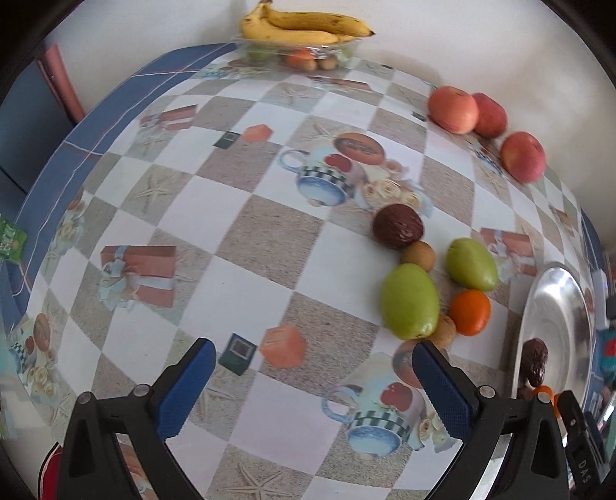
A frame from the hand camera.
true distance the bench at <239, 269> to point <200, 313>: 0.043 m
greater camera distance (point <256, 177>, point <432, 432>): point <256, 177>
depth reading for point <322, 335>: 0.157 m
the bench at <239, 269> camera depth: 0.166 m
